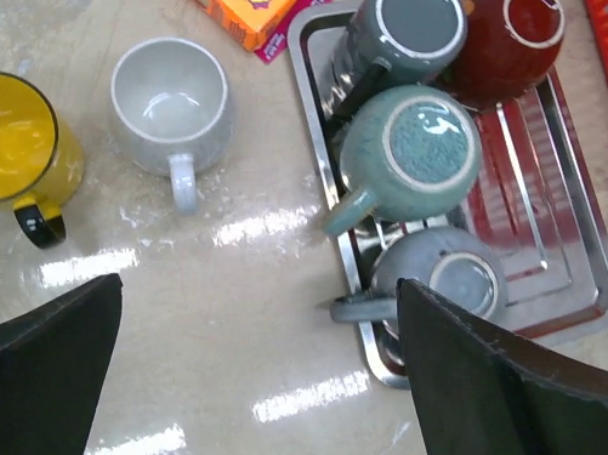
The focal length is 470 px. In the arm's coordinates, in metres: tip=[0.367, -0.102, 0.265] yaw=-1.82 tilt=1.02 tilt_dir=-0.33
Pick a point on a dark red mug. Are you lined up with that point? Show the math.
Dark red mug: pixel (509, 52)
Where the gripper would land, going straight down: (231, 289)
Error right in the picture: about 0.218 m
Error up in the picture: about 0.188 m
Picture right, in the arm's axes = (cos(yaw), sin(yaw)) = (cos(-1.82), sin(-1.82)) = (-0.247, -0.969)
Picture up, in the arm's axes = (-sin(yaw), cos(yaw)) = (0.969, -0.247)
Move = error right * picture right + error up * picture up = 0.218 * (-0.247, -0.969) + 0.188 * (0.969, -0.247) = (0.128, -0.258) m
Target = tip + move = (0.367, -0.102) + (0.128, -0.258) = (0.495, -0.360) m
Distance to move = sqrt(0.128^2 + (-0.258)^2) = 0.288 m
Lined up (within 0.02 m)? 0.288 >= 0.02, so no
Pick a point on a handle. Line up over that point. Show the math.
Handle: pixel (182, 164)
Where the gripper would land, going straight down: (231, 289)
Error right in the picture: about -0.037 m
Error up in the picture: about 0.084 m
Picture right, in the arm's axes = (cos(yaw), sin(yaw)) = (cos(-1.82), sin(-1.82)) = (-0.247, -0.969)
Picture up, in the arm's axes = (-sin(yaw), cos(yaw)) = (0.969, -0.247)
Move = error right * picture right + error up * picture up = -0.037 * (-0.247, -0.969) + 0.084 * (0.969, -0.247) = (0.091, 0.015) m
Target = tip + move = (0.367, -0.102) + (0.091, 0.015) = (0.458, -0.087) m
Distance to move = sqrt(0.091^2 + 0.015^2) = 0.092 m
Lined up before the move (within 0.02 m)? 0.092 >= 0.02, so no
